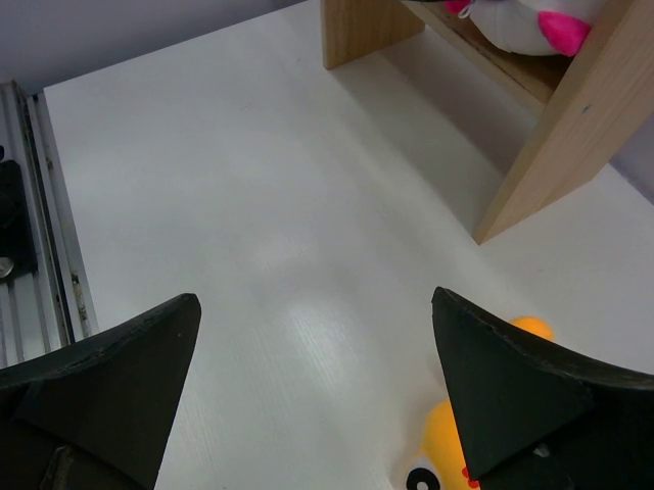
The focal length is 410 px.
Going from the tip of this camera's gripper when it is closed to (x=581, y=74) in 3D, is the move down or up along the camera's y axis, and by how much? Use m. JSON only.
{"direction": "up", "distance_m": 0.141}

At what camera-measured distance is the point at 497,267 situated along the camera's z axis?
0.488 metres

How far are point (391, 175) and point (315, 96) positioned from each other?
0.626ft

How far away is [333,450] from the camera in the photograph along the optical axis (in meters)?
0.399

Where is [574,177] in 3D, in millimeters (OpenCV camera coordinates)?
(293, -85, 478)

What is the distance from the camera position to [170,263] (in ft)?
1.650

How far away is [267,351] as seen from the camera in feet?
1.469

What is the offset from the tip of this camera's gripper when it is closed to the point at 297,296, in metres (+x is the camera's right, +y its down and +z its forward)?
(-0.032, 0.038, 0.329)

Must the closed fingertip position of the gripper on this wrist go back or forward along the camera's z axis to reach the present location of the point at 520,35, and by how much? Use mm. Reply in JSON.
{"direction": "forward", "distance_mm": 153}

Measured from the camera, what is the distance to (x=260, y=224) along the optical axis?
0.527 meters

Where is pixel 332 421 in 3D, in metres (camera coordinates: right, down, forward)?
(0.004, 0.177, 0.412)

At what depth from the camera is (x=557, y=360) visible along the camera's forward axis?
8.0 cm

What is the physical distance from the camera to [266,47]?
696mm

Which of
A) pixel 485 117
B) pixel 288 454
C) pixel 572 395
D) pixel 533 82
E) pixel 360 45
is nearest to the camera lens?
pixel 572 395

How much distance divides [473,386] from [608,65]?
28.9 cm

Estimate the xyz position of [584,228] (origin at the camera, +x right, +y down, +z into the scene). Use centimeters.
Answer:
(32.5, -2.5, 51.0)

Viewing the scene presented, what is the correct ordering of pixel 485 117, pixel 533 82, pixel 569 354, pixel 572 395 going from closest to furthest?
pixel 572 395 < pixel 569 354 < pixel 533 82 < pixel 485 117

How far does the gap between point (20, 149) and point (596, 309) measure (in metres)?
0.810

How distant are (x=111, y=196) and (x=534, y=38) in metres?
0.528

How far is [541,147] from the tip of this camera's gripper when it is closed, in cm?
28.9

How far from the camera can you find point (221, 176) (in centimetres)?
56.5

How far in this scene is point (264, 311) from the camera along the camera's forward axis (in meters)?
0.470

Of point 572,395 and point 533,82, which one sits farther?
point 533,82

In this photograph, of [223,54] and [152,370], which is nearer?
[152,370]

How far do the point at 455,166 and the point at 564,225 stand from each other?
0.521 ft

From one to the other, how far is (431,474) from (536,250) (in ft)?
0.987
